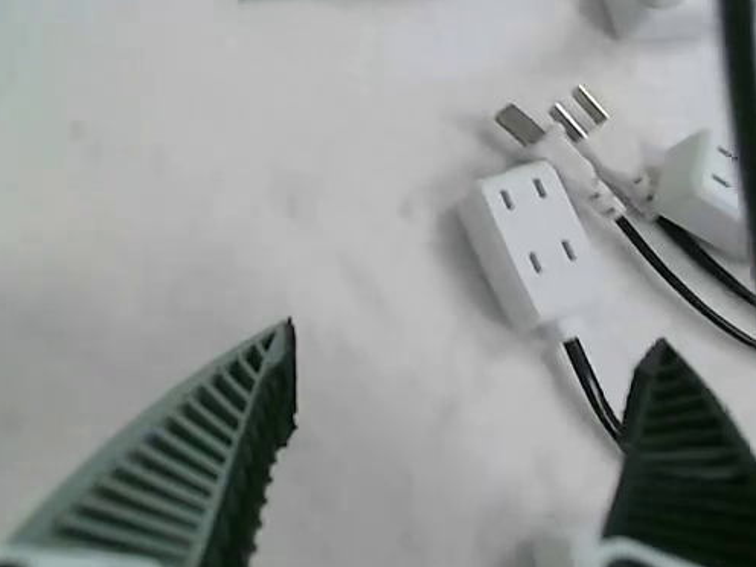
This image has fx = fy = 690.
Q1. narrower than 2 centimeters, the plug at column 520, row 218? Return a boolean.
A1. False

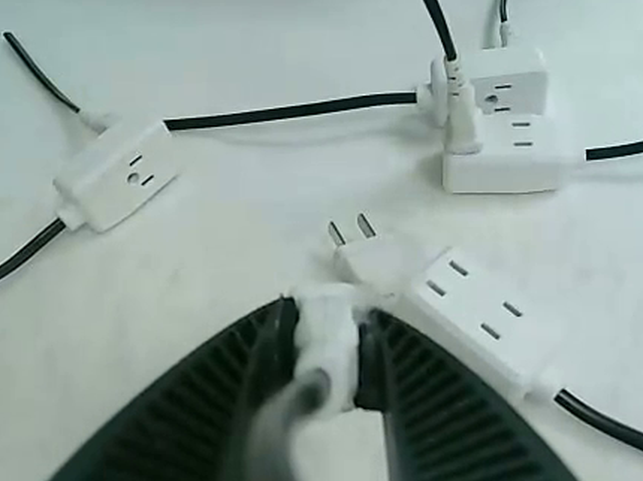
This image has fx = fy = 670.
Q2. narrower than 7.4 centimeters, the corded plug at column 130, row 162? Return a boolean.
A2. True

